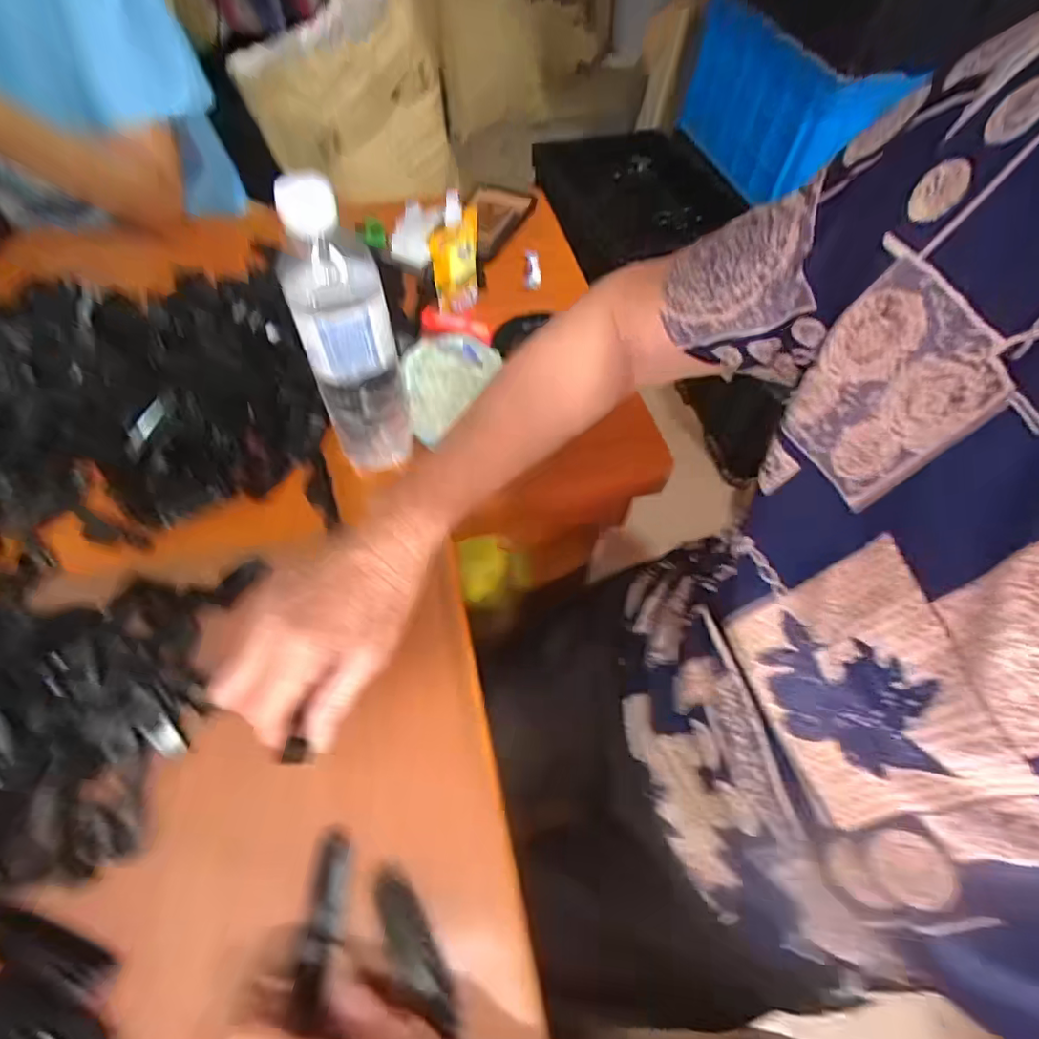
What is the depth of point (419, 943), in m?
0.278
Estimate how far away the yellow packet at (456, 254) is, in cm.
52.3
